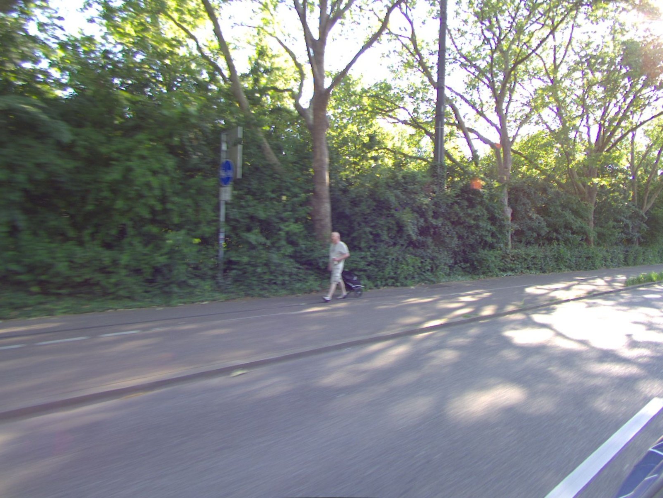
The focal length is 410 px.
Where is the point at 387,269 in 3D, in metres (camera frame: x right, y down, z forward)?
(1.76, 0.61, 12.83)

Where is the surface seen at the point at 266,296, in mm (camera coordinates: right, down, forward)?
(-1596, 1116, 10070)

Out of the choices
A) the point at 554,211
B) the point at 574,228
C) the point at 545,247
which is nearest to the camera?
the point at 545,247

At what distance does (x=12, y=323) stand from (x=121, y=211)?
2.71 metres

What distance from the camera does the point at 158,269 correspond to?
8918mm

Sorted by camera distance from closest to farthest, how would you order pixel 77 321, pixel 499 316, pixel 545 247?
pixel 77 321 → pixel 499 316 → pixel 545 247

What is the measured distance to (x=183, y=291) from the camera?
903cm

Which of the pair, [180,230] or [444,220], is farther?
[444,220]

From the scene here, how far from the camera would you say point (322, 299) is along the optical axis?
993cm

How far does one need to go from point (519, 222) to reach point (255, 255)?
1488 centimetres

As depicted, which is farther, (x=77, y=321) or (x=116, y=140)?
(x=116, y=140)

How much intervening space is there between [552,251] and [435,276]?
10.1 metres

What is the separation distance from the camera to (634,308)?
10.2 meters

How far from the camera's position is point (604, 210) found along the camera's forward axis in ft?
108

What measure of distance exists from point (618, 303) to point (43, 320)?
43.6 feet

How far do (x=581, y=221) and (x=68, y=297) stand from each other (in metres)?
25.8

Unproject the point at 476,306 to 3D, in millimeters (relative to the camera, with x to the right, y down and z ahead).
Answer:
(3417, 1289, 9689)

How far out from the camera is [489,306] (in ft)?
31.8

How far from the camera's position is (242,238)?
10.5 m

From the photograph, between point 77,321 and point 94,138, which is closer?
point 77,321

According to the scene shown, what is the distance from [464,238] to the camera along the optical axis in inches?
651

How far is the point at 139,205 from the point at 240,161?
3.29 meters

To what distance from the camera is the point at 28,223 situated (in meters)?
7.74
